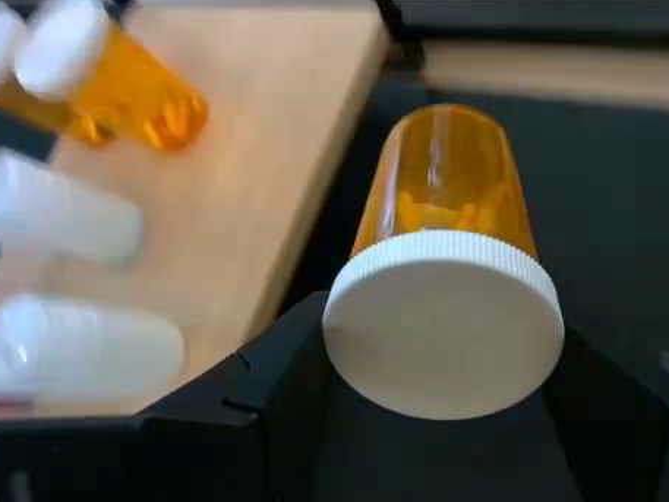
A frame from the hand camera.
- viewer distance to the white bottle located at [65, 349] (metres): 0.153
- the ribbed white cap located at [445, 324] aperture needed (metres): 0.042
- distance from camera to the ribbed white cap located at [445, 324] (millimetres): 82
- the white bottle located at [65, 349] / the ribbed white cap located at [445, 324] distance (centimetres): 13.7
